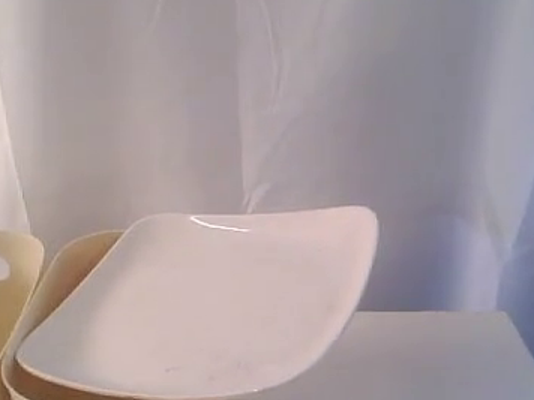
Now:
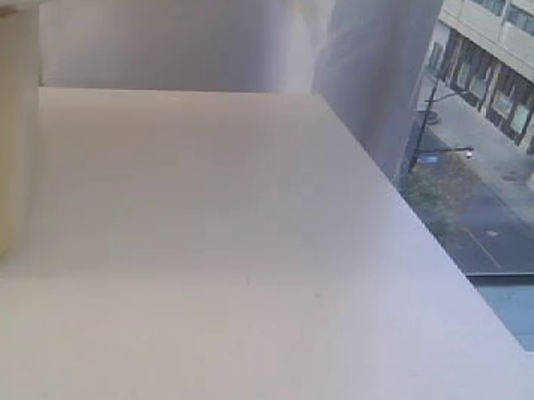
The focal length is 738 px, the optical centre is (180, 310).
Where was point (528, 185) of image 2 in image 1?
out of view
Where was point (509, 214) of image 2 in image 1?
out of view
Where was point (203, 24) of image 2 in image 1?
[392, 245]
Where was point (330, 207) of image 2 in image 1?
out of view
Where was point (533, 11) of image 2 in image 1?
out of view
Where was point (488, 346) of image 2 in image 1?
out of view
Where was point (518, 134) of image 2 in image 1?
out of view
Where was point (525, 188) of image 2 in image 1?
out of view
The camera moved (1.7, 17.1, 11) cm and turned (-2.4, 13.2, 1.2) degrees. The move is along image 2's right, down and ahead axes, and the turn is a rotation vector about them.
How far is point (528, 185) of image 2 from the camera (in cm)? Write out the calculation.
In image 1: out of view, so can't triangulate
Estimated depth ≈ 256.8 cm
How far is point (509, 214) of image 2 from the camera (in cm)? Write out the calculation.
In image 1: out of view, so can't triangulate
Estimated depth ≈ 238.6 cm
